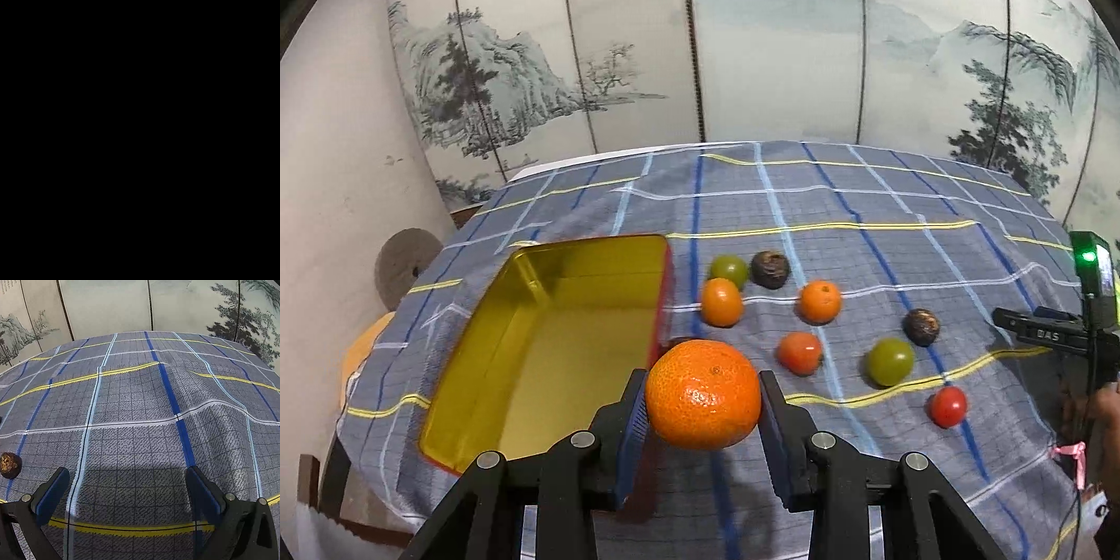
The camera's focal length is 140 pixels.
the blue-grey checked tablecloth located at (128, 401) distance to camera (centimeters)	17.6
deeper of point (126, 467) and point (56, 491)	point (126, 467)
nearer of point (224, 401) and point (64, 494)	point (64, 494)
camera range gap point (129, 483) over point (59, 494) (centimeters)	3.2
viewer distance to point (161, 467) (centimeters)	11.7
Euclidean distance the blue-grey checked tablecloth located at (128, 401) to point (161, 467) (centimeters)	9.5
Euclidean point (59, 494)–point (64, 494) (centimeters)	2.8
